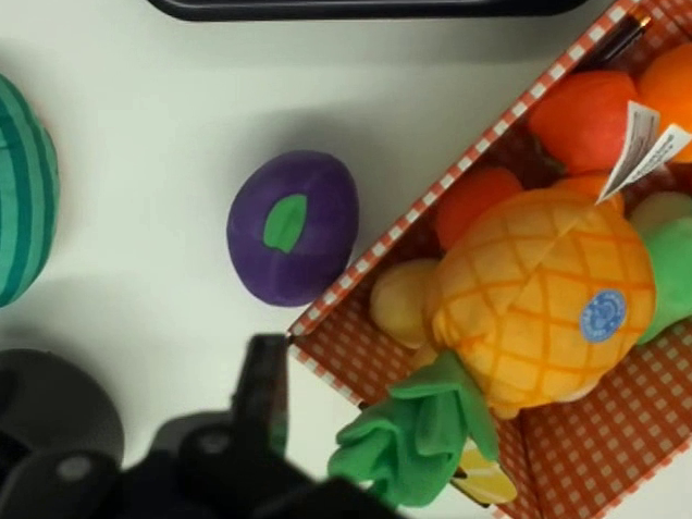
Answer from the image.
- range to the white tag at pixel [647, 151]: 33 cm
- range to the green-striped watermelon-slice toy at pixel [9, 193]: 40 cm
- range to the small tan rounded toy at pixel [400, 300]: 40 cm
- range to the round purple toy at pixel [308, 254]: 39 cm
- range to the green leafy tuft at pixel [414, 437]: 32 cm
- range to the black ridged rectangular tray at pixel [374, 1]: 39 cm
